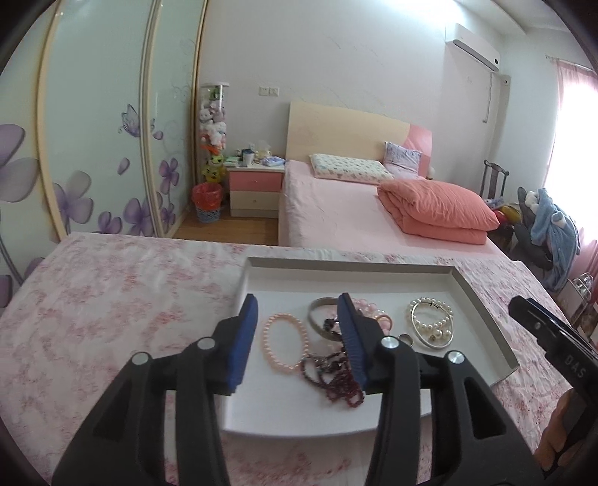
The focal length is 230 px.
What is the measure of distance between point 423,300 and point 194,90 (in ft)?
7.353

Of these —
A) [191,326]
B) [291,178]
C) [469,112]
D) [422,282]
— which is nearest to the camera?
[191,326]

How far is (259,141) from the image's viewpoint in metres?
1.961

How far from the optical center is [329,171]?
5.434 feet

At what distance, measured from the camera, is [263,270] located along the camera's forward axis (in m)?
0.290

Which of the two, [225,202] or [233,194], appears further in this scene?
[225,202]

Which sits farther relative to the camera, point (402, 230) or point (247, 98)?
point (247, 98)

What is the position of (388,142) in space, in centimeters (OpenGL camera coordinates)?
(86.1, 96.8, -191.3)

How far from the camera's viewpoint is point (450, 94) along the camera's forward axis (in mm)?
1704

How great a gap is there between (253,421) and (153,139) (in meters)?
1.586

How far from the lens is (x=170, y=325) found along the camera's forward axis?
21.8 cm

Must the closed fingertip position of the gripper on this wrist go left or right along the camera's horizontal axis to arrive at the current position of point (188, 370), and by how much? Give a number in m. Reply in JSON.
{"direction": "left", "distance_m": 0.035}

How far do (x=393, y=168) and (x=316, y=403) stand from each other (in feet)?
6.876

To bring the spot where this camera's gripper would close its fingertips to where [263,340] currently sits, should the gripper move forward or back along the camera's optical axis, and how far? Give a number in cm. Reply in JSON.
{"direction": "forward", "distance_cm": 9.0}

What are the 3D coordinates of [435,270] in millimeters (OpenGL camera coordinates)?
(216, -42, -315)

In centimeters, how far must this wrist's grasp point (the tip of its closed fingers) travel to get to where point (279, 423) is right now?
11.9

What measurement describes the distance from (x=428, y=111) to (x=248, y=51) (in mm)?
1885

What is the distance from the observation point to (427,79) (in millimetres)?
1636

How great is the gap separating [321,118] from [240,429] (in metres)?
2.133

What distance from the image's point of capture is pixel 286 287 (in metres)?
0.290

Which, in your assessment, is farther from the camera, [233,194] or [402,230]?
[233,194]

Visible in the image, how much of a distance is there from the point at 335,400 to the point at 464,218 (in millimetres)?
1257

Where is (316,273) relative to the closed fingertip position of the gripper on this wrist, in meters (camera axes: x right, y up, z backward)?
(0.024, -0.004, -0.168)

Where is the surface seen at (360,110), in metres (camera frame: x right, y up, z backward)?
(0.584, 1.265, -1.852)

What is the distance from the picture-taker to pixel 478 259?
16.15 inches

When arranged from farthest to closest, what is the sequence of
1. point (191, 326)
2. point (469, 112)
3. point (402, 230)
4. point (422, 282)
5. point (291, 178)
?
point (469, 112) → point (291, 178) → point (402, 230) → point (422, 282) → point (191, 326)

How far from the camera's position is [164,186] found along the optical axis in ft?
4.727
